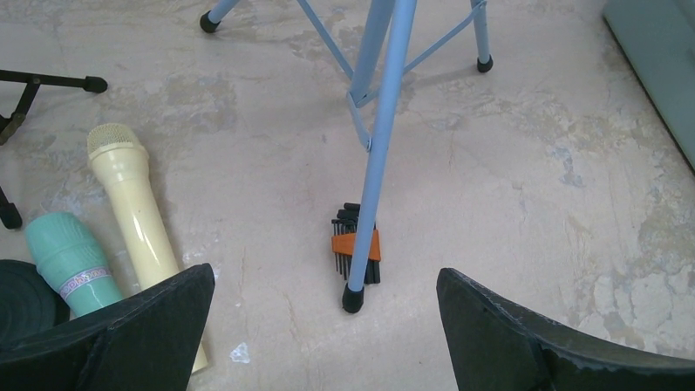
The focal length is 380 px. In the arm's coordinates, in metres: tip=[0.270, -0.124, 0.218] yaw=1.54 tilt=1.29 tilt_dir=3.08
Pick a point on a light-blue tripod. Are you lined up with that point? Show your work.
Light-blue tripod: pixel (378, 131)
Spot straight below the gripper: (302, 339)
Offset right in the image ≈ 0.041 m
Offset up in the image ≈ 0.123 m
Image right, in the arm's axes = (cos(yaw), sin(yaw)) = (cos(1.54), sin(1.54)) = (0.031, 1.000)
Image up, in the arm's axes = (-sin(yaw), cos(yaw)) = (-1.000, 0.031)
Move = offset right × image right + offset up × image up = 0.041 × (0.031, 1.000) + 0.123 × (-1.000, 0.031) = (-0.122, 0.045) m
Goal = tip + move = (0.270, -0.124) + (-0.122, 0.045) = (0.148, -0.079) m
Distance to move = √((-0.122)² + 0.045²) = 0.130 m
Lined up (within 0.02 m)? 0.130 ≥ 0.02, so no
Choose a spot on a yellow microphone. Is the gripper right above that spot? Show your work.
Yellow microphone: pixel (135, 201)
Spot straight below the gripper: (302, 339)
Offset right in the image ≈ -0.151 m
Offset up in the image ≈ 0.105 m
Image right, in the arm's axes = (cos(yaw), sin(yaw)) = (cos(1.54), sin(1.54)) = (0.031, 1.000)
Image up, in the arm's axes = (-sin(yaw), cos(yaw)) = (-1.000, 0.031)
Move = offset right × image right + offset up × image up = -0.151 × (0.031, 1.000) + 0.105 × (-1.000, 0.031) = (-0.110, -0.148) m
Goal = tip + move = (0.270, -0.124) + (-0.110, -0.148) = (0.160, -0.272) m
Distance to move = √((-0.110)² + (-0.148)²) = 0.184 m
Lined up (within 0.02 m)? 0.184 ≥ 0.02, so no
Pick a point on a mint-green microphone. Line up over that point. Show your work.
Mint-green microphone: pixel (68, 257)
Spot straight below the gripper: (302, 339)
Offset right in the image ≈ -0.188 m
Offset up in the image ≈ 0.051 m
Image right, in the arm's axes = (cos(yaw), sin(yaw)) = (cos(1.54), sin(1.54)) = (0.031, 1.000)
Image up, in the arm's axes = (-sin(yaw), cos(yaw)) = (-1.000, 0.031)
Move = offset right × image right + offset up × image up = -0.188 × (0.031, 1.000) + 0.051 × (-1.000, 0.031) = (-0.057, -0.186) m
Goal = tip + move = (0.270, -0.124) + (-0.057, -0.186) = (0.213, -0.310) m
Distance to move = √((-0.057)² + (-0.186)²) = 0.195 m
Lined up before the move (within 0.02 m)? 0.195 ≥ 0.02, so no
